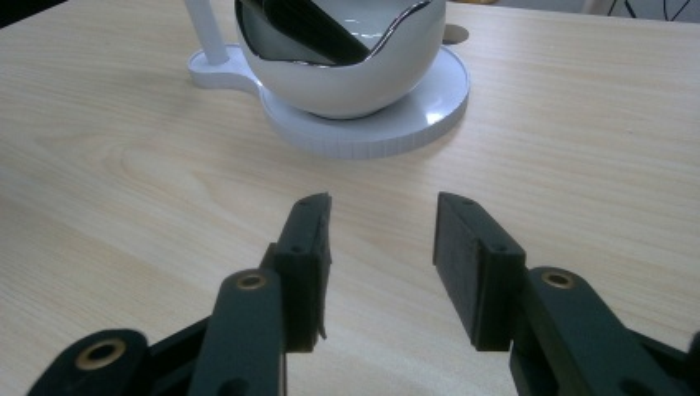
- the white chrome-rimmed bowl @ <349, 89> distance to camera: 208 mm
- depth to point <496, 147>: 242 mm
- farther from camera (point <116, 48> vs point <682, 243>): point <116, 48>
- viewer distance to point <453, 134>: 256 mm
